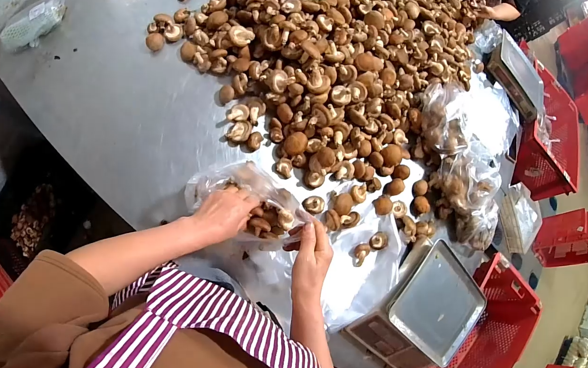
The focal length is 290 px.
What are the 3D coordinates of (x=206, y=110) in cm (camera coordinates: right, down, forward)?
(-20.5, -17.4, 65.3)

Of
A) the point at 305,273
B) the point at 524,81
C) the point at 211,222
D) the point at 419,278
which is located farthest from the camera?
the point at 524,81

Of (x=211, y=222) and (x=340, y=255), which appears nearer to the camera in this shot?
(x=211, y=222)

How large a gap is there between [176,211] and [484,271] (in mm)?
976

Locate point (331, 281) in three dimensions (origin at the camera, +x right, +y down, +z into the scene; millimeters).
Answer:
(91, 228, 655)

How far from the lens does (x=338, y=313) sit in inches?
25.01

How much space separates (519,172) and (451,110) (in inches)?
31.67

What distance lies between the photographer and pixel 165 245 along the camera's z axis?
41.3 centimetres

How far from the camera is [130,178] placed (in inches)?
22.98

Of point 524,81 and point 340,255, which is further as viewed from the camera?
point 524,81

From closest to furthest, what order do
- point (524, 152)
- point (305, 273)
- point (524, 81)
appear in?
point (305, 273), point (524, 81), point (524, 152)

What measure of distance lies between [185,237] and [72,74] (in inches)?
22.34

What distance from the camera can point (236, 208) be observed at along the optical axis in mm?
498

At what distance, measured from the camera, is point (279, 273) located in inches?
23.95

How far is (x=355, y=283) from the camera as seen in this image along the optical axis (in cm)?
68.2

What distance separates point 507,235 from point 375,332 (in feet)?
5.996

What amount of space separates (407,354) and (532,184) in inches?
45.24

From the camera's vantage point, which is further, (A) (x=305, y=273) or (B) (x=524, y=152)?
(B) (x=524, y=152)

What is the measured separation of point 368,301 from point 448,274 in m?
0.227

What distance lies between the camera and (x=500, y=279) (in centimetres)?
83.3

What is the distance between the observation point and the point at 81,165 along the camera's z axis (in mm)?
556

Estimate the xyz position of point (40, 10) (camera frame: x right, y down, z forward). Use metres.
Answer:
(-0.687, -0.481, 0.456)

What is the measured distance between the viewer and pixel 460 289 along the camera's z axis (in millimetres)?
669
